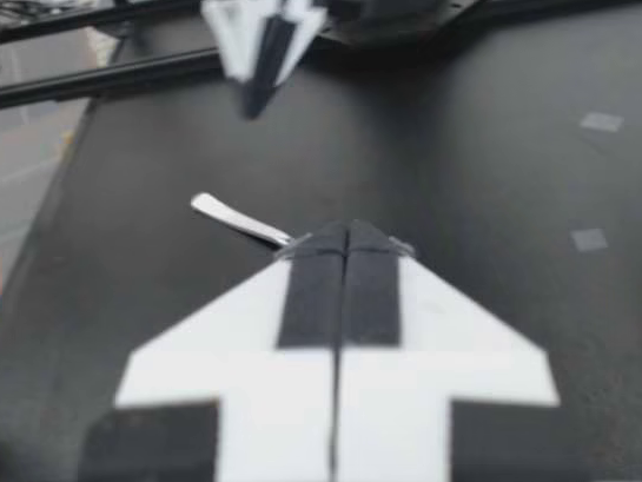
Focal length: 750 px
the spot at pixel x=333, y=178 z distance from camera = 60.0 cm
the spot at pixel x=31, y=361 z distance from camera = 51.1 cm
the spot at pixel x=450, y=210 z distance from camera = 54.0 cm
